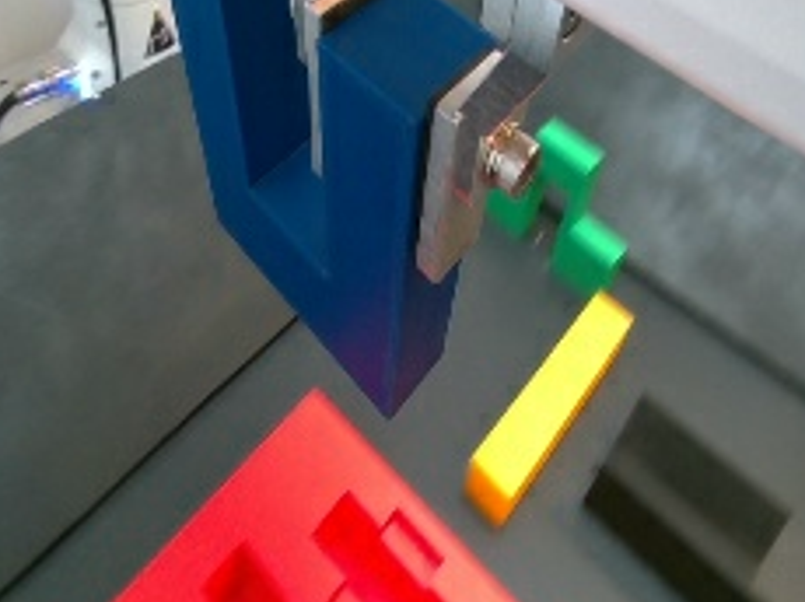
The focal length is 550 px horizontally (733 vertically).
wondering how long the yellow bar is
Roughly is fine.
21 cm
